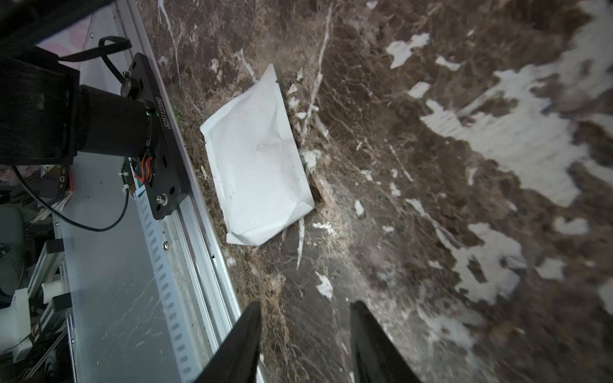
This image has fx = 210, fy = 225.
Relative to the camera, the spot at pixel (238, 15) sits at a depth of 193 millimeters.
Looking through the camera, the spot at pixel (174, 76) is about 250 millimeters away.
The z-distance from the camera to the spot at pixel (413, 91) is 119 millimeters.
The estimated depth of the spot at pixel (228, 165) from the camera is 184 millimeters.
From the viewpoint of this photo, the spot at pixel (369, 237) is 132 millimeters away.
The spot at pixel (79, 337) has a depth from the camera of 439 millimeters.
